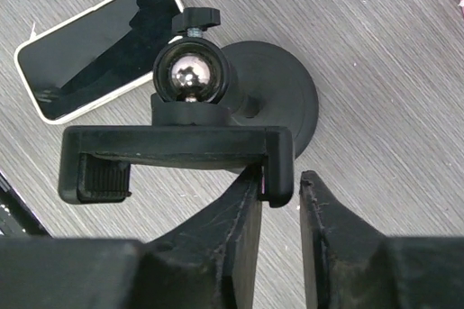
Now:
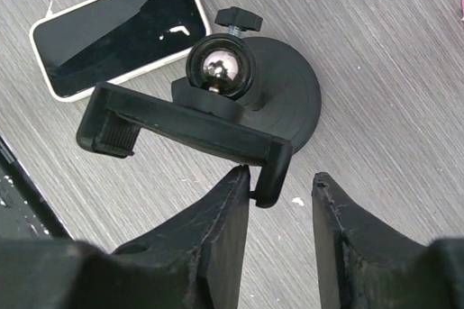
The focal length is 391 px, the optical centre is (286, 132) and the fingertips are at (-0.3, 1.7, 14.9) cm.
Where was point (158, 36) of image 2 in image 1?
[145, 49]
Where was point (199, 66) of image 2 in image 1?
[168, 78]
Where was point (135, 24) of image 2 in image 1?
[122, 39]
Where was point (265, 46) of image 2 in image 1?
[253, 50]
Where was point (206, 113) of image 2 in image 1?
[188, 125]
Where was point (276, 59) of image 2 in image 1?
[266, 63]
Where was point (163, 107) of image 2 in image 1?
[142, 133]
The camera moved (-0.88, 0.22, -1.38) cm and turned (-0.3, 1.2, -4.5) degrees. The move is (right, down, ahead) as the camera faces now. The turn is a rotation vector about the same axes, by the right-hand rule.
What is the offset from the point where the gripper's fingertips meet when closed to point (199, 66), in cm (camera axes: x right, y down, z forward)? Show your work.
In image 1: (168, 78)
Lens distortion: small
Without the rotation = (168, 78) rotated by (0.3, -1.2, 4.5) degrees = (164, 66)
Disparity in x = 164 - 199 = -35 px
Pixels from centre = 164 - 286 = -122 px
Depth = (focal length * move right - pixels from centre * move ahead) / disparity = (391 * (-0.88) - (-122) * (-1.38)) / (-35) = (-344.08 - 168.36) / (-35) = -512.44 / (-35) = 14.6 cm
Right of the camera = (x - centre x) * depth / focal length = (199 - 286) * 14.6 / 391 = -3.2 cm
Down from the camera = (y - centre y) * depth / focal length = (66 - 132) * 14.6 / 391 = -2.5 cm
From the fingertips = (right, down, depth) - fingertips = (-3.2, -2.5, 14.6) - (-0.3, 1.7, 14.9) = (-2.9, -4.2, -0.3) cm
Between the fingers? no
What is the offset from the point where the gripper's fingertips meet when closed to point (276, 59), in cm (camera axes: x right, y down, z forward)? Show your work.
In image 1: (266, 63)
Lens distortion: small, but the point shifts too little to triangulate reliably
Depth: about 34.4 cm
Right of the camera = (x - centre x) * depth / focal length = (276 - 286) * 34.4 / 391 = -0.9 cm
Down from the camera = (y - centre y) * depth / focal length = (59 - 132) * 34.4 / 391 = -6.4 cm
From the fingertips = (right, down, depth) - fingertips = (-0.9, -6.4, 34.4) - (-0.3, 1.7, 14.9) = (-0.6, -8.1, 19.5) cm
Between the fingers? no
